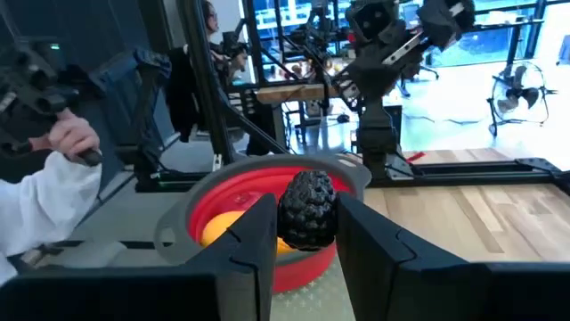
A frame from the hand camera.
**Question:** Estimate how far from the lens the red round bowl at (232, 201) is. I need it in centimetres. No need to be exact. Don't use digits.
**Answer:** thirty-three centimetres

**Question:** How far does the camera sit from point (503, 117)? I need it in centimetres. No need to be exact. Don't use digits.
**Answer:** two hundred seventy-four centimetres

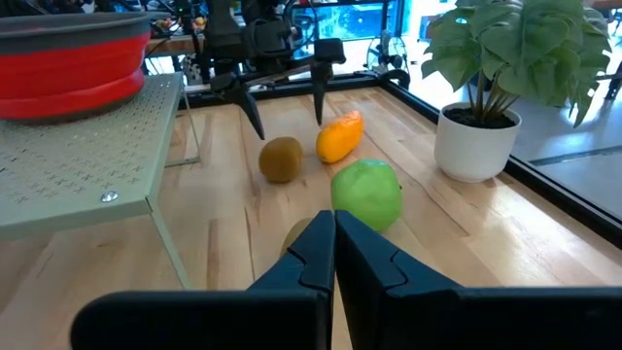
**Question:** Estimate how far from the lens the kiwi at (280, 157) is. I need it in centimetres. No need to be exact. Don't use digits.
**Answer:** forty-two centimetres

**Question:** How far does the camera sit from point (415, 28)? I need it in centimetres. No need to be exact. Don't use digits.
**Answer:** four hundred forty-eight centimetres

